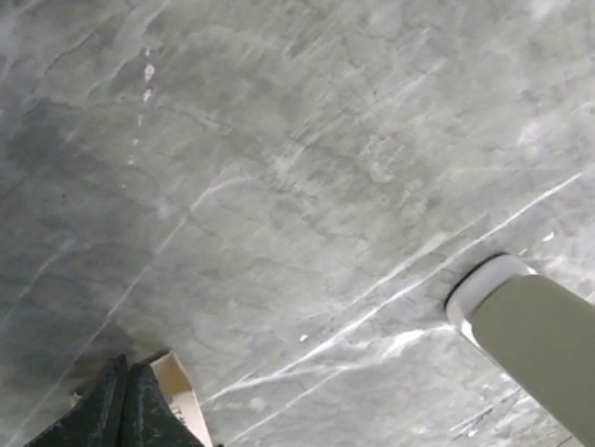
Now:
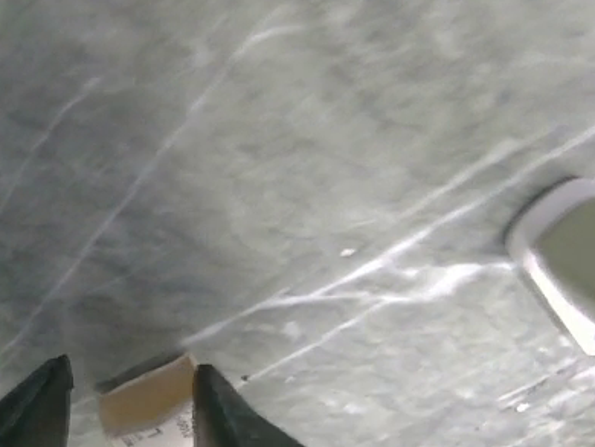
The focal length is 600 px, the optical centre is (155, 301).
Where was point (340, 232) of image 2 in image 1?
[296, 323]
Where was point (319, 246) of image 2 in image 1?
[279, 336]
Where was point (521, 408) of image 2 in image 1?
[471, 433]
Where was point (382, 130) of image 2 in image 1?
[327, 243]
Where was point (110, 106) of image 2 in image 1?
[84, 258]
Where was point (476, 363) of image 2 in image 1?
[427, 405]
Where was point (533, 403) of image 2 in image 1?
[481, 428]
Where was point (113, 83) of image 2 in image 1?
[86, 241]
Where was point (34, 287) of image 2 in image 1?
[22, 403]
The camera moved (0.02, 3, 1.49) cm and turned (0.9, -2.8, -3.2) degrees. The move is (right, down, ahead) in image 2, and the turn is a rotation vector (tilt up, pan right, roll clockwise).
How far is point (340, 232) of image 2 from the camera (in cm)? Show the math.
In image 1: (296, 323)
Lens distortion: small
With the camera's turn undone = (296, 323) rotated by (-0.9, 2.8, 3.2) degrees = (326, 342)
Parallax in y = 342 - 232 = 110 px
Pixels from centre = 342 - 301 = 41 px
Depth = (focal length * move down - pixels from centre * move ahead) / parallax = (600 * 3 - 41 * 1.49) / 110 = (1800 - 61.09) / 110 = 1738.91 / 110 = 15.8 cm
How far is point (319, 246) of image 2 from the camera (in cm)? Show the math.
In image 1: (279, 336)
Lens distortion: small
With the camera's turn undone = (279, 336) rotated by (-0.9, 2.8, 3.2) degrees = (308, 354)
Parallax in y = 354 - 246 = 108 px
Pixels from centre = 354 - 301 = 53 px
Depth = (focal length * move down - pixels from centre * move ahead) / parallax = (600 * 3 - 53 * 1.49) / 108 = (1800 - 78.97) / 108 = 1721.03 / 108 = 15.9 cm
